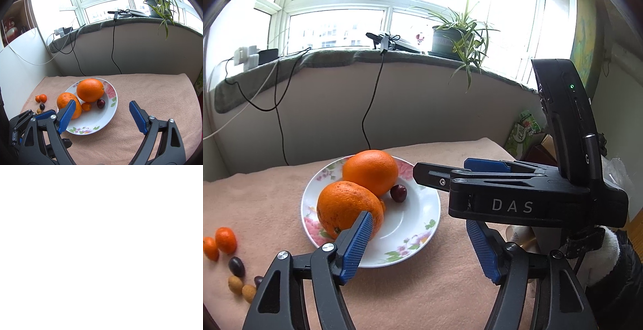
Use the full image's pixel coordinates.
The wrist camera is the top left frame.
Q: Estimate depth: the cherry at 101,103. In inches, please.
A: about 7.4 in
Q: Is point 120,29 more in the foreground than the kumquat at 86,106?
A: no
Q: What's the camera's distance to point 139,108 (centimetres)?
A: about 8.6 cm
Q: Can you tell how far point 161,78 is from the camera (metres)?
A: about 0.208 m
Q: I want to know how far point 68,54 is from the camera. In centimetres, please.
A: about 44.5 cm
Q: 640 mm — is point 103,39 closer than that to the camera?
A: yes
